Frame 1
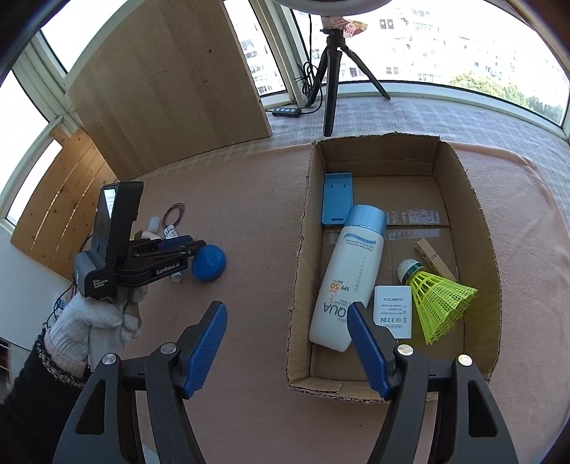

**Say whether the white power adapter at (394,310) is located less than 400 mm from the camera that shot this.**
yes

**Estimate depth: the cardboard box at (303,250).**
about 183 mm

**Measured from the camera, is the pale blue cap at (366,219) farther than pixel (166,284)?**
no

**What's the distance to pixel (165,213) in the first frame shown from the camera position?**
about 380 mm

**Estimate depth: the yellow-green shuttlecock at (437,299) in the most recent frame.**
about 137 mm

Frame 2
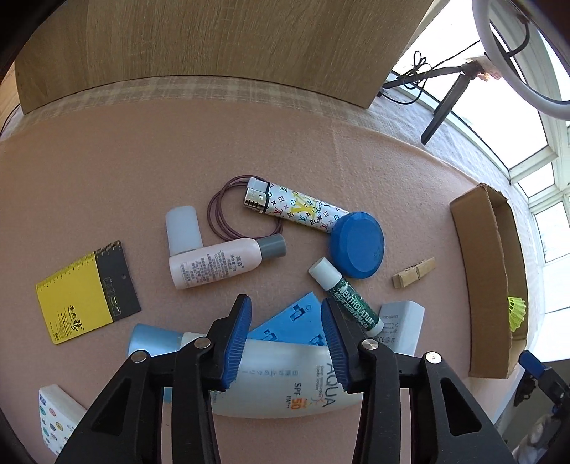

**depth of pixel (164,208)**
about 135 mm

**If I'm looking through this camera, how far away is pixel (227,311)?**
about 129 mm

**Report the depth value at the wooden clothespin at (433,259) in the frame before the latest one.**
about 184 mm

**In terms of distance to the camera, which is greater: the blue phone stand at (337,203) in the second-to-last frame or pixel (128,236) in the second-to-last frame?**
the blue phone stand at (337,203) in the second-to-last frame

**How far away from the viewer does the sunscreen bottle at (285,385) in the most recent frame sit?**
about 86 mm

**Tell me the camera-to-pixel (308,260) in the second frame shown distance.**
about 156 mm

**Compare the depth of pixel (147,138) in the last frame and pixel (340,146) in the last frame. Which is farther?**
pixel (340,146) in the last frame

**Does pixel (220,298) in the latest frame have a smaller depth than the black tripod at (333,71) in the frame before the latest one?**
yes

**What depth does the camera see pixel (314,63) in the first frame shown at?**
about 310 mm

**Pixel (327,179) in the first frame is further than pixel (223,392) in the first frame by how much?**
about 74 mm

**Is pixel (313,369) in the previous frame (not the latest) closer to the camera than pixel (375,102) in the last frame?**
yes

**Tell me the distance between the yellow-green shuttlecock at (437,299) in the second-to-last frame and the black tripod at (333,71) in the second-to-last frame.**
about 350 mm

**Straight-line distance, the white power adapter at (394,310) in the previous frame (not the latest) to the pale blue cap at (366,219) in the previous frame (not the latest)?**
about 90 mm

